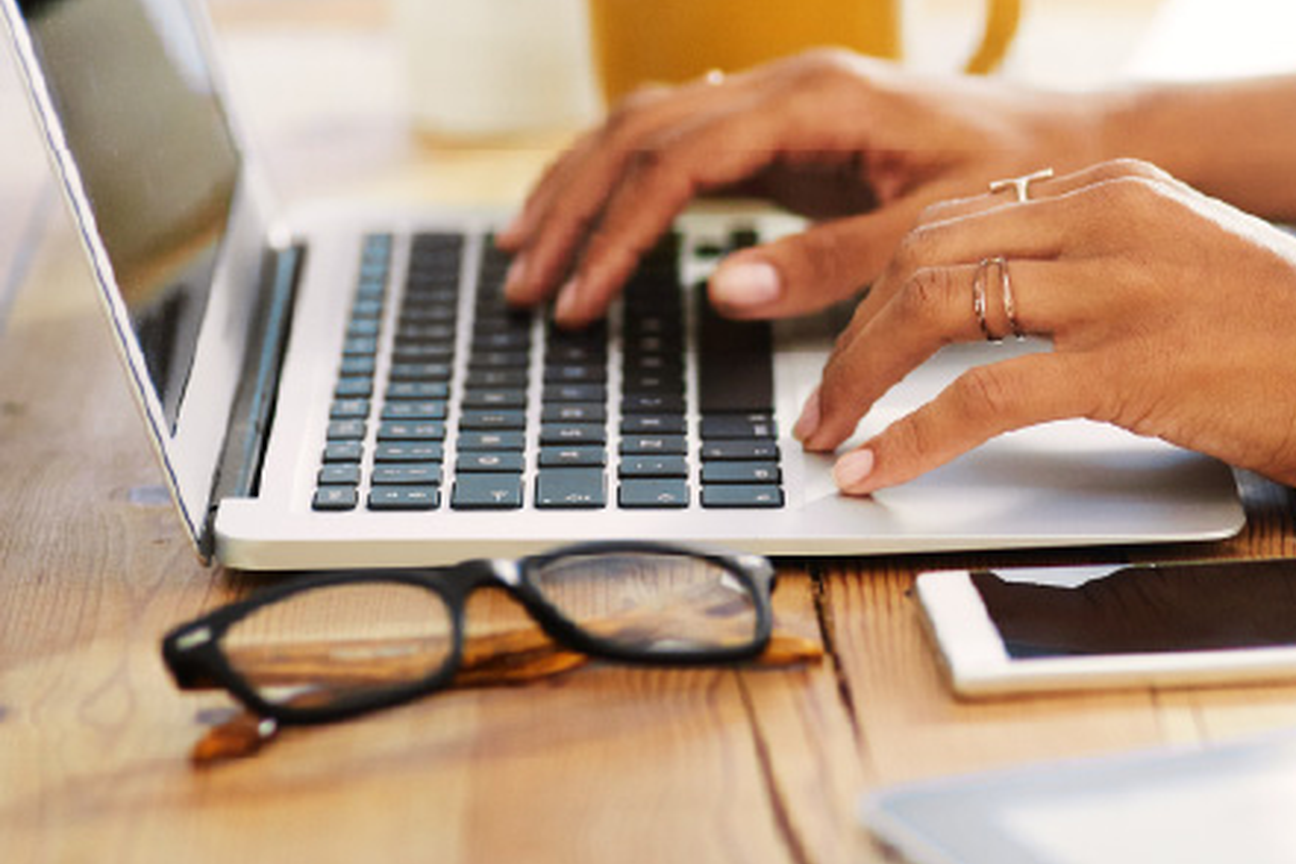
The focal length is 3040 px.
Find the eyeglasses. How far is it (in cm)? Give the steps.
Position in the image: (430, 627)
Edges: (166, 662), (771, 586)
Apparent size = sqrt((771 - 166)^2 + (662 - 586)^2) = 610 px
Actual size ≈ 12.7 cm
Distance from the camera = focal length * actual size / apparent size = 3040 * 12.7 / 610 = 63.3 cm
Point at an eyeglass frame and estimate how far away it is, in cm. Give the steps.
Position in the image: (456, 589)
Edges: (168, 659), (774, 577)
Apparent size = sqrt((774 - 168)^2 + (659 - 577)^2) = 612 px
Actual size ≈ 12.3 cm
Distance from the camera = focal length * actual size / apparent size = 3040 * 12.3 / 612 = 61.1 cm
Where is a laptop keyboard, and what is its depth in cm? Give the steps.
Position in the image: (542, 392)
Edges: (342, 374), (771, 415)
Apparent size = sqrt((771 - 342)^2 + (415 - 374)^2) = 431 px
Actual size ≈ 10.6 cm
Distance from the camera = focal length * actual size / apparent size = 3040 * 10.6 / 431 = 74.8 cm
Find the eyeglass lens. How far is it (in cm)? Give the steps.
Position in the image: (342, 642)
Edges: (227, 659), (454, 624)
Apparent size = sqrt((454 - 227)^2 + (659 - 624)^2) = 230 px
Actual size ≈ 4.7 cm
Distance from the camera = focal length * actual size / apparent size = 3040 * 4.7 / 230 = 62.1 cm
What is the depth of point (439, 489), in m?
0.694
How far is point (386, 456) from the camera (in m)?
0.709
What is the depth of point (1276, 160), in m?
0.852
